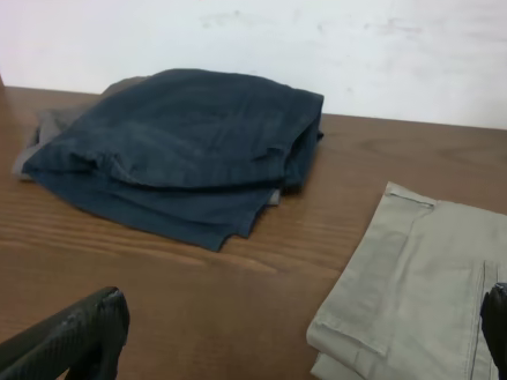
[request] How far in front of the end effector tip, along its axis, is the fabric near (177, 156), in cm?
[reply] 28.6 cm
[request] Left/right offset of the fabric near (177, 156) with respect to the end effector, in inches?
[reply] Left 5.3 in
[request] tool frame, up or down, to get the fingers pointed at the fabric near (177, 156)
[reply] Down
